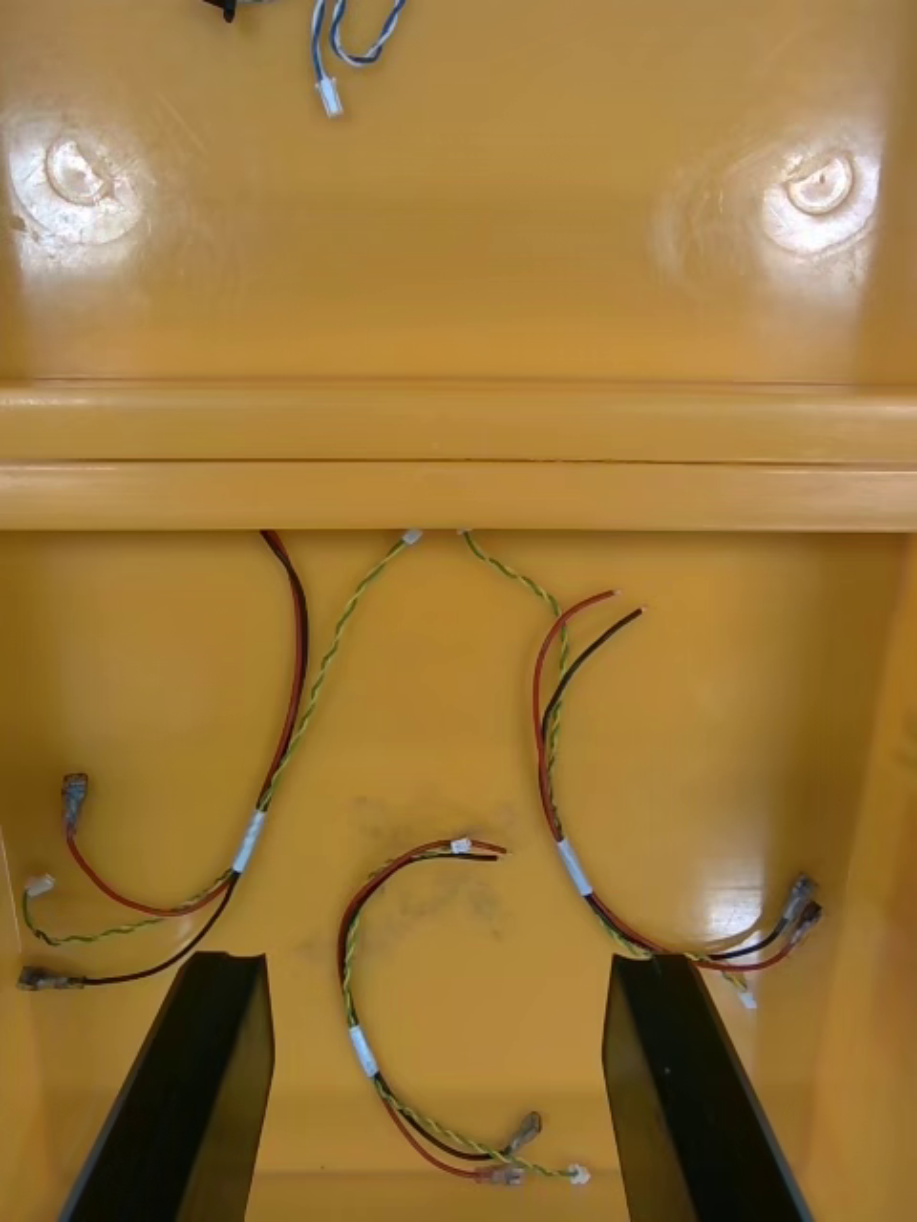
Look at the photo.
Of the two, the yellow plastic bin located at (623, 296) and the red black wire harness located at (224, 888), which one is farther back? The red black wire harness.
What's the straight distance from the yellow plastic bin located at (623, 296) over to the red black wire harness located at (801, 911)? My estimate is 21.9 centimeters.
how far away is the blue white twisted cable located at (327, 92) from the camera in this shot The depth is 19.9 centimeters.
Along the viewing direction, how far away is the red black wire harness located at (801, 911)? Maybe 26.8 centimeters.
